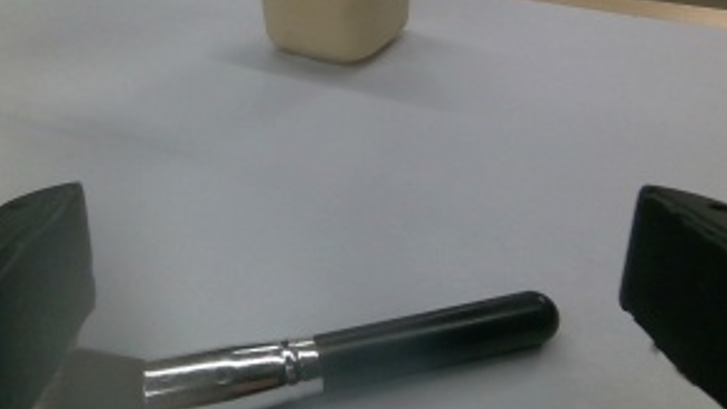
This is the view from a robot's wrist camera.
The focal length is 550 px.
The photo places the makeup brush at a depth of 17.3 centimetres.
The width of the brush handle is 1.6 centimetres.
The span of the brush handle along its longest direction is 7.6 centimetres.
By my estimate, the brush handle is 16.5 centimetres from the camera.
